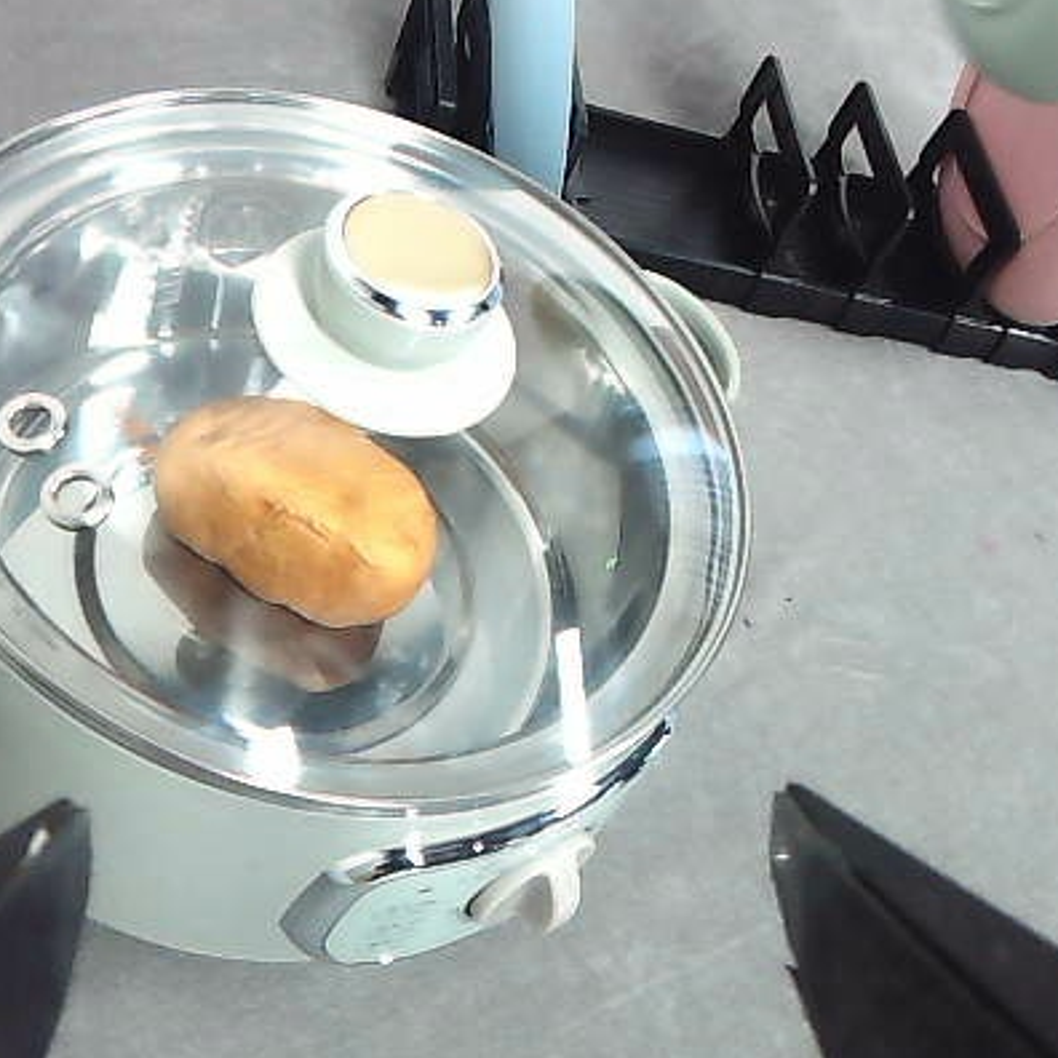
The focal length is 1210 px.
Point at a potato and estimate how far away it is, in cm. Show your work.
Pixel: (281, 492)
Edges: (183, 423), (415, 589)
Span in pixels = sqrt((415 - 183)^2 + (589 - 423)^2) = 285 px
Real span: about 8.9 cm
Distance from the camera = focal length * real span / span in pixels = 1210 * 8.9 / 285 = 37.8 cm
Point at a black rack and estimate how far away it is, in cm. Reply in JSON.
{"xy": [768, 228], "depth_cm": 64.2}
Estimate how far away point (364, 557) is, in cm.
36.4
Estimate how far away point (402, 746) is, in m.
0.408
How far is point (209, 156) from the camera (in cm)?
38.2
